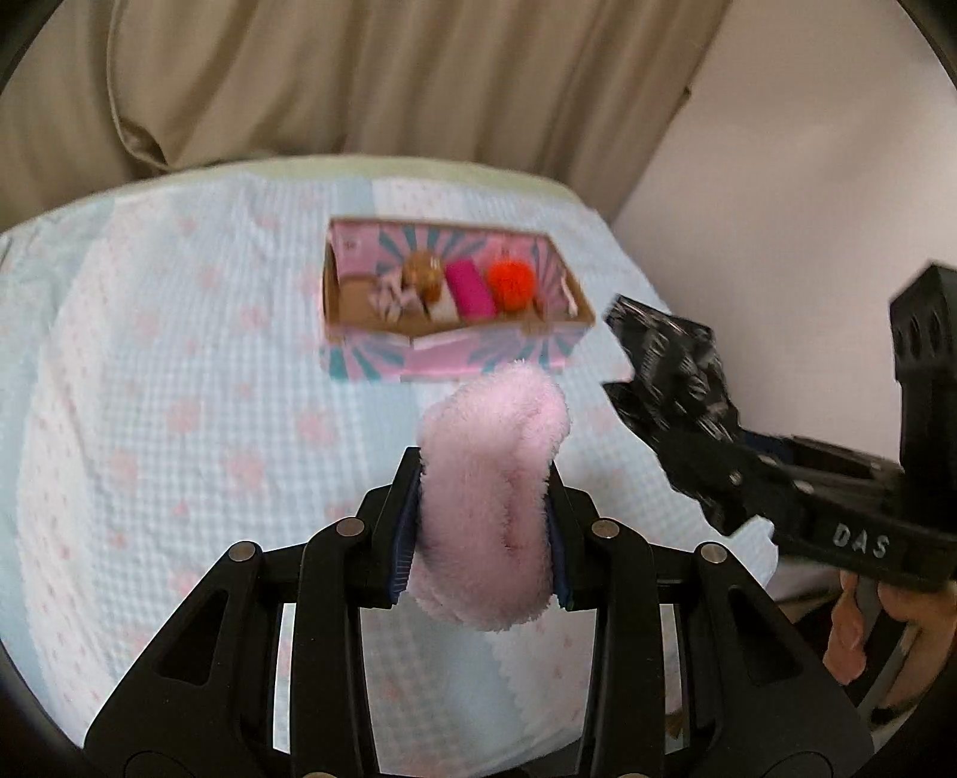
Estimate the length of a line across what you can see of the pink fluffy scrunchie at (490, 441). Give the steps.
Real span ~ 3.4 cm
Opposite edges: (421, 487), (544, 501)
Apparent span = sqrt((544 - 421)**2 + (501 - 487)**2) = 124 px
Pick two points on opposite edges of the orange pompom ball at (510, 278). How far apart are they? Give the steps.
Real span ~ 7.7 cm
Opposite edges: (502, 258), (524, 309)
Apparent span = sqrt((524 - 502)**2 + (309 - 258)**2) = 56 px
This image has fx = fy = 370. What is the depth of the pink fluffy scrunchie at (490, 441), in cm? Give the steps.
Depth = focal length * real span / apparent span = 370 * 3.4 / 124 = 10.1 cm
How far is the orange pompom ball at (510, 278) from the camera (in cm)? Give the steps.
Depth = focal length * real span / apparent span = 370 * 7.7 / 56 = 50.9 cm
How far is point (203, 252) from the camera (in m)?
0.412
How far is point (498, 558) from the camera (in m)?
0.089
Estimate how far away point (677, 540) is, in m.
0.387
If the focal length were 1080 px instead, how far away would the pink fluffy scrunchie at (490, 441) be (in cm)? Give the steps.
Depth = focal length * real span / apparent span = 1080 * 3.4 / 124 = 29.6 cm
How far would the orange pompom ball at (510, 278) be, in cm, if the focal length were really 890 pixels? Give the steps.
Depth = focal length * real span / apparent span = 890 * 7.7 / 56 = 122.4 cm
